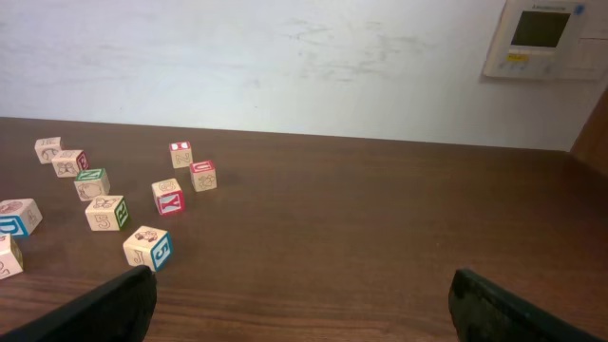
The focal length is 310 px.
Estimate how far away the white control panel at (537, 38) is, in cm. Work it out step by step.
True size ~ 14.1 cm
Opposite edges: (494, 37), (577, 40)
Size in the image = sqrt((577 - 494)**2 + (40 - 37)**2) = 83 px
Distance from the camera = focal length * true size / size in the image = 310 * 14.1 / 83 = 52.7 cm
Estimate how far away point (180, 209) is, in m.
0.393
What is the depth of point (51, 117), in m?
0.612
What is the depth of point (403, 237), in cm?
37.8
